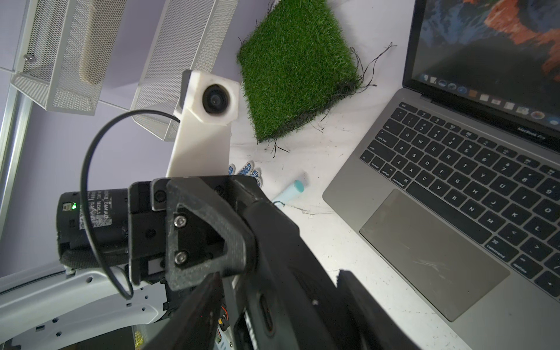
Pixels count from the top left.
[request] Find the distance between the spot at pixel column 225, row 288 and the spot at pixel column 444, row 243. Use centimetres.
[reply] My estimate is 28.2 centimetres.
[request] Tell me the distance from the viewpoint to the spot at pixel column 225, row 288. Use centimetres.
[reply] 11.3 centimetres or so.
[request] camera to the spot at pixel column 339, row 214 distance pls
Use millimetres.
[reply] Its depth is about 343 millimetres.
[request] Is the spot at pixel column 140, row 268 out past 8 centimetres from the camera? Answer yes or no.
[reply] yes
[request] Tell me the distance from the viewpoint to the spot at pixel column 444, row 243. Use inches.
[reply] Approximately 9.9 inches.
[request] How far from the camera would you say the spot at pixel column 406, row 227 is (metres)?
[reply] About 0.279 metres from the camera.
